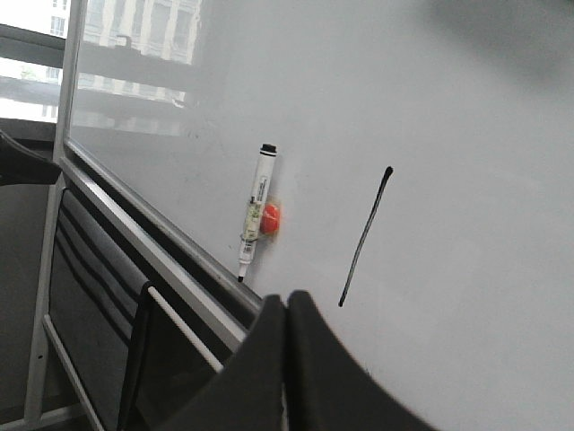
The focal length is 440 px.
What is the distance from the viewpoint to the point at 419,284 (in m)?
0.305

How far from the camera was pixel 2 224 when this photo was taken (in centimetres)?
91.5

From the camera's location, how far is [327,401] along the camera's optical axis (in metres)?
0.067

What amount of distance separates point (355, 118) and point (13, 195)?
2.740 feet

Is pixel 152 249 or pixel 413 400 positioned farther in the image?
pixel 152 249

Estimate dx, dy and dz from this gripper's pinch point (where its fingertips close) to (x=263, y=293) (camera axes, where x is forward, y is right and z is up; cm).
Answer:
(31.5, -2.7, -5.4)

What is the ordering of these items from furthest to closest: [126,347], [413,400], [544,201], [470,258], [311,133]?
[126,347] > [311,133] > [413,400] > [470,258] > [544,201]

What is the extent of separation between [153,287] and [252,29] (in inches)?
14.72

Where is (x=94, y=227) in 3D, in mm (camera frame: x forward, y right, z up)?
(766, -339, -37)

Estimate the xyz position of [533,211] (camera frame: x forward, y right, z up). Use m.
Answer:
(0.252, 0.138, -0.003)

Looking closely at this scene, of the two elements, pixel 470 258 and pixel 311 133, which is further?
pixel 311 133

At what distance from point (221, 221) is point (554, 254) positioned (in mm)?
328

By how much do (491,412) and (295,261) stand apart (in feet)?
0.620

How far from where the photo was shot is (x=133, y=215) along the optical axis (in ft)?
2.187

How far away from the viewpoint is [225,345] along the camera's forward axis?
479 mm

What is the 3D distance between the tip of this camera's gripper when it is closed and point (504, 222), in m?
0.195

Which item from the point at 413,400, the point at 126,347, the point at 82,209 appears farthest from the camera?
the point at 82,209

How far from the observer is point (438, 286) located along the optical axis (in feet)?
0.966

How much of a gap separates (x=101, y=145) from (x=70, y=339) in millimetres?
399

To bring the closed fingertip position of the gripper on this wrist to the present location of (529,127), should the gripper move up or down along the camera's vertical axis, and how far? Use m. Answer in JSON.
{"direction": "up", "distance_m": 0.077}

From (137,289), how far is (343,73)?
447 millimetres

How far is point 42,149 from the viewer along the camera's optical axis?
0.898 meters

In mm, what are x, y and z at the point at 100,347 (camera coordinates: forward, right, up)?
(738, -316, -236)

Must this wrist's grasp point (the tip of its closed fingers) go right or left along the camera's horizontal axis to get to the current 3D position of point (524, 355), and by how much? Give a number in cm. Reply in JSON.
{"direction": "right", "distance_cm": 13.4}

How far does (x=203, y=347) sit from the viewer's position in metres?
0.521

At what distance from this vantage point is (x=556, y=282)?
0.244 metres
